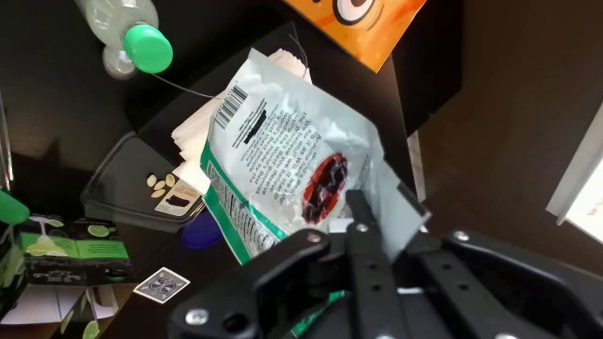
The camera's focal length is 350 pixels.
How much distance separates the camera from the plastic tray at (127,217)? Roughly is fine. around 48 cm
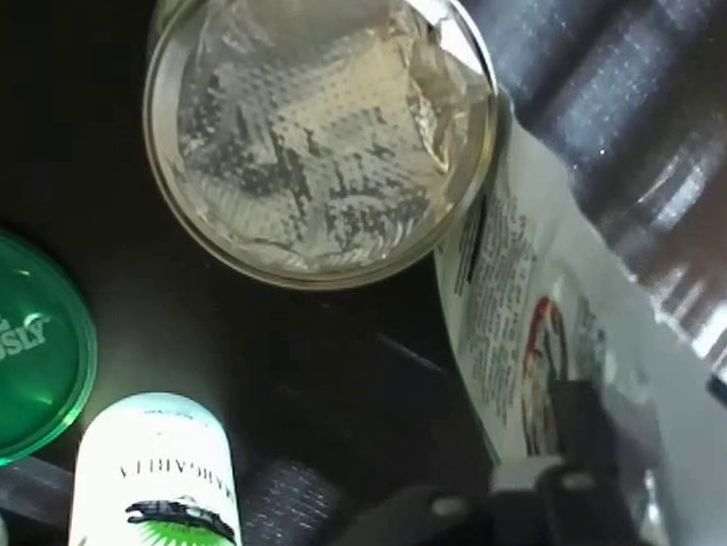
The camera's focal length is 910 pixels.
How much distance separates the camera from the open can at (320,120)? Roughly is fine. around 24 cm
